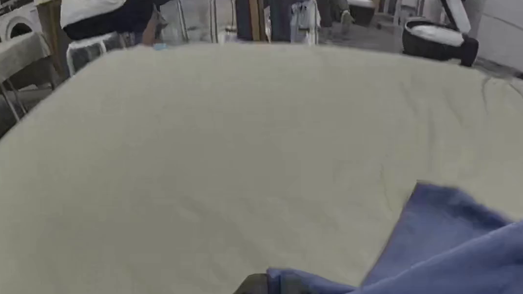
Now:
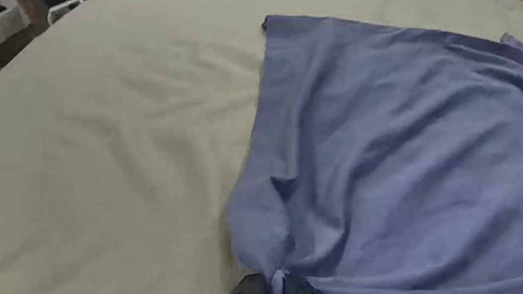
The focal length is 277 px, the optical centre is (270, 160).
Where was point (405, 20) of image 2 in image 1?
[448, 179]
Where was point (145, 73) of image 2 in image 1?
[149, 256]
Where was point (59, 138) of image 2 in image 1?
out of view
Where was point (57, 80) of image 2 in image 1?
[54, 211]
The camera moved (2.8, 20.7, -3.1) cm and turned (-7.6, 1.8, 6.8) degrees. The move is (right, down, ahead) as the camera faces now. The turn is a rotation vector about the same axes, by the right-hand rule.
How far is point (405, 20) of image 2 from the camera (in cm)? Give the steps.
In image 1: (448, 179)
Lens distortion: too large to triangulate
Estimated depth: about 43.8 cm
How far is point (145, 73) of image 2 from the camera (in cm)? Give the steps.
In image 1: (149, 256)
Lens distortion: too large to triangulate
Estimated depth: about 33.7 cm
